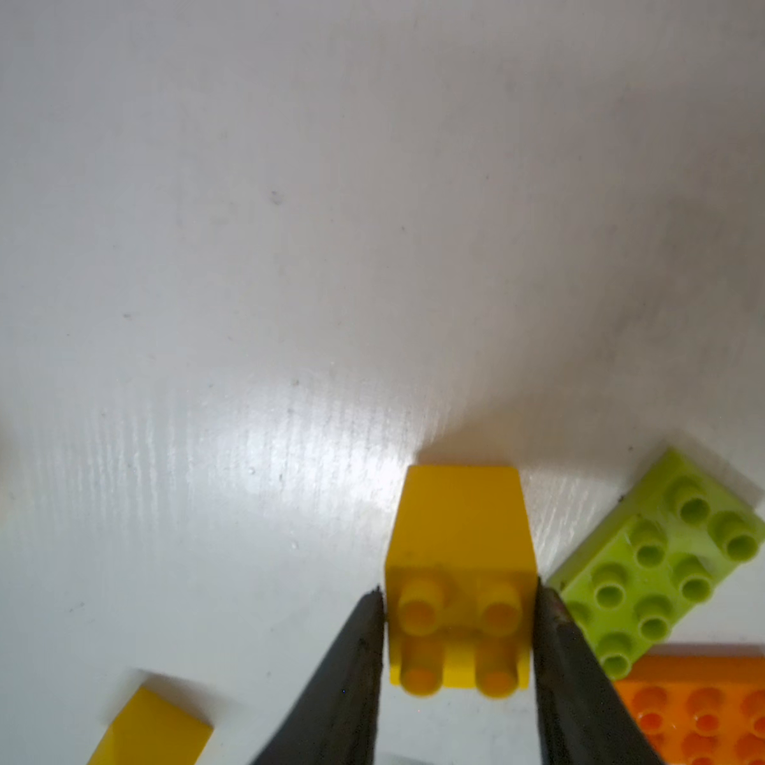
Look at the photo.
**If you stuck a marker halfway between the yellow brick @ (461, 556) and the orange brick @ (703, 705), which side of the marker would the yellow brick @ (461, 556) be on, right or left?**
left

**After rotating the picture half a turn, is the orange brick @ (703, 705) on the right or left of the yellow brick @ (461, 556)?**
left

